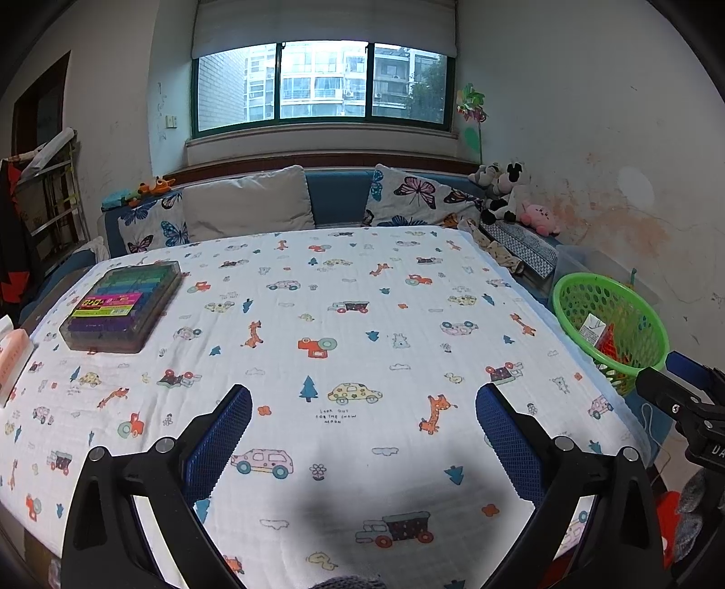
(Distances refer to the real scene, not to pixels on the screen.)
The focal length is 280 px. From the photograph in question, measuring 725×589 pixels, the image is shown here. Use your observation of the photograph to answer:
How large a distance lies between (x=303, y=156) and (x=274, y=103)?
74.5 cm

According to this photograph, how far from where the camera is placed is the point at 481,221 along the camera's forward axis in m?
1.33

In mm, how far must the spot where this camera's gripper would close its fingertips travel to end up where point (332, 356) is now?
182

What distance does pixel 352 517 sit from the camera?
0.17 m

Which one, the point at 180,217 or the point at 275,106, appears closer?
the point at 180,217

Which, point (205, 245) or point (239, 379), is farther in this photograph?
point (205, 245)

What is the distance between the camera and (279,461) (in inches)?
7.92

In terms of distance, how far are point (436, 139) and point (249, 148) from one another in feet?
4.55

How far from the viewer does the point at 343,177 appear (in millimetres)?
1238

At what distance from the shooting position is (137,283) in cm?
35.4

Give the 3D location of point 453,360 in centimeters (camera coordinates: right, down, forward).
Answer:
(10.6, 6.0, 30.6)

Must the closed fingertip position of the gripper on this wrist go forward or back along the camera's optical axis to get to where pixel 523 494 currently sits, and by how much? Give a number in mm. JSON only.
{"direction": "back", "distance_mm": 71}

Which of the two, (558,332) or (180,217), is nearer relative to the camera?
(558,332)

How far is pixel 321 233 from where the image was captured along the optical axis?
0.63m

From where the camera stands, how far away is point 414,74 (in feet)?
5.24

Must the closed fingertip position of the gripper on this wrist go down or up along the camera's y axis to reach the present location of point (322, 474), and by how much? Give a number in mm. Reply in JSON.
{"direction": "down", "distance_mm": 99}

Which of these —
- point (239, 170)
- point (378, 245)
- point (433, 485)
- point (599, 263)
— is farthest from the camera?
point (239, 170)

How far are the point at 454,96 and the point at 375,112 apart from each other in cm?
68.0

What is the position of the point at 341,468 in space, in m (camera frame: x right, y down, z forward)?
(-0.016, 0.130, 0.201)

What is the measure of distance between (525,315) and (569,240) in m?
1.03

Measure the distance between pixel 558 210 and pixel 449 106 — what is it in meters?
1.37

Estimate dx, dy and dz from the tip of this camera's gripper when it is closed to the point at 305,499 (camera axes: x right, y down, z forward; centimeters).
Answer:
(-4.3, 11.3, 4.5)

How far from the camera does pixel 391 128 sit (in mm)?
1722

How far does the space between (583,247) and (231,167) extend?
1.83 metres

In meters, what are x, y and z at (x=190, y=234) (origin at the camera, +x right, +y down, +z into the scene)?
(-0.768, -0.331, 1.058)

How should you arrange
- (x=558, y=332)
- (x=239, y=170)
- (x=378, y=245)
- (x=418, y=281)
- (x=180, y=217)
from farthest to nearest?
(x=239, y=170)
(x=180, y=217)
(x=378, y=245)
(x=418, y=281)
(x=558, y=332)

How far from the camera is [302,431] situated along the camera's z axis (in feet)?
0.75
